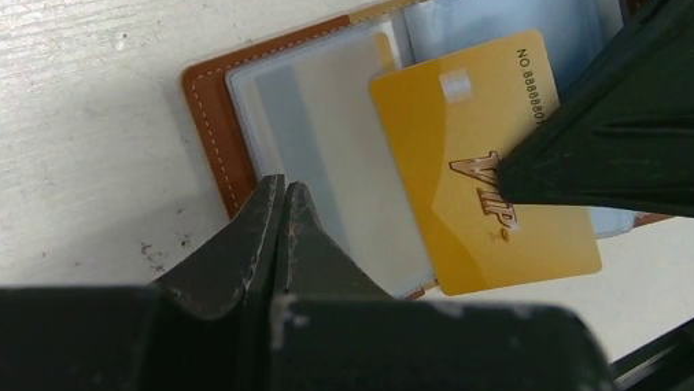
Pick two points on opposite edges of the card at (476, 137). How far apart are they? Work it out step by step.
Actual size: about 8.0 cm
Edge pixels: (453, 53), (516, 282)
Size in the image = sqrt((516 - 453)^2 + (282 - 53)^2) = 238 px
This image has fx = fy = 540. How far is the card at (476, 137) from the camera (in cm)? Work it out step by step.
Distance = focal length * actual size / size in the image = 540 * 8.0 / 238 = 18.2 cm
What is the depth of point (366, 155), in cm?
17.6
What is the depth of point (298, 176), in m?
0.168
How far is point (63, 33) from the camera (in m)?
0.149
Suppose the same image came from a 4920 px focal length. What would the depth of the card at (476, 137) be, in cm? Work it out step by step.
Distance = focal length * actual size / size in the image = 4920 * 8.0 / 238 = 165.4 cm
